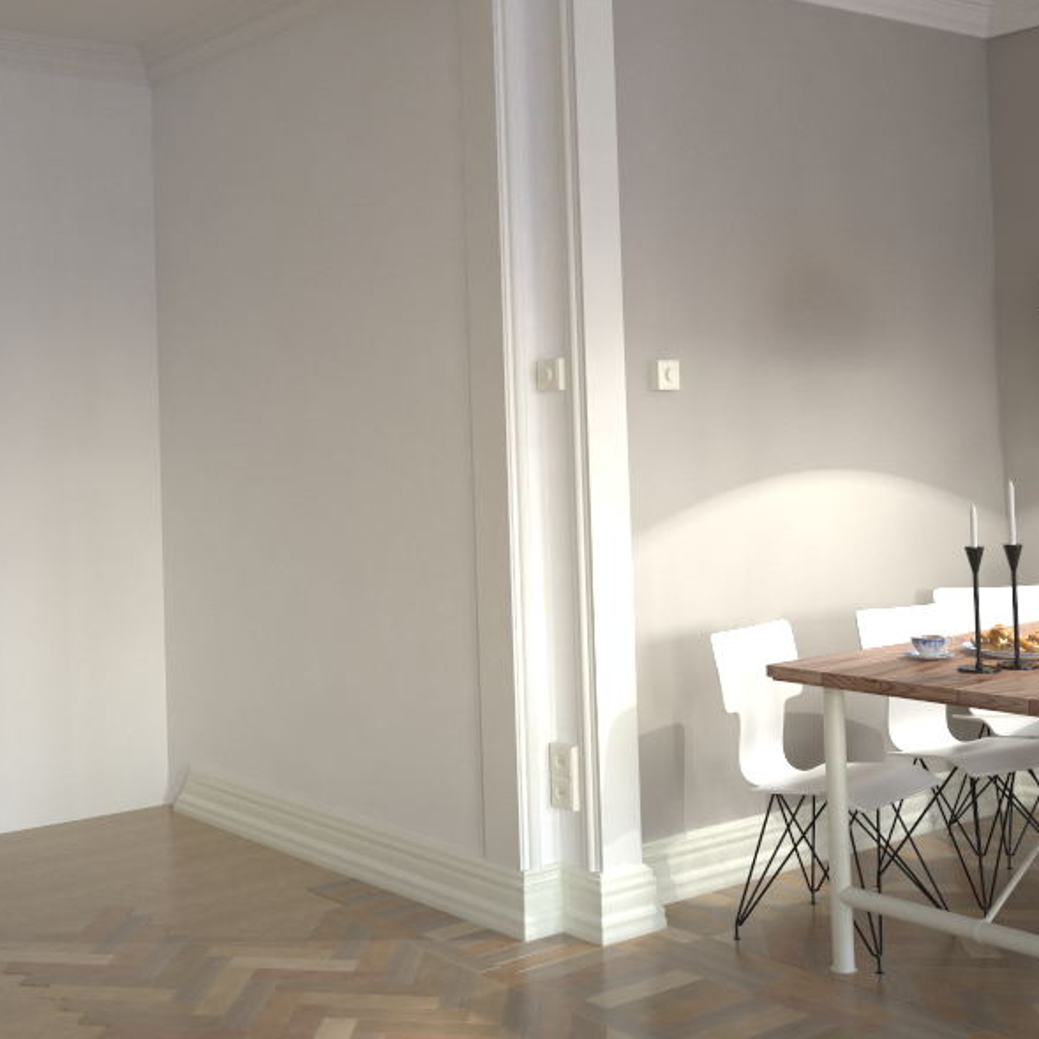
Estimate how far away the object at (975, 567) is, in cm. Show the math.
Opposite edges: (976, 507), (967, 672)
Real size ~ 38.6 cm
Size in pixels = sqrt((976 - 967)**2 + (672 - 507)**2) = 165 px
Focal length ~ 1560 px
Depth = focal length * real size / size in pixels = 1560 * 38.6 / 165 = 364.9 cm
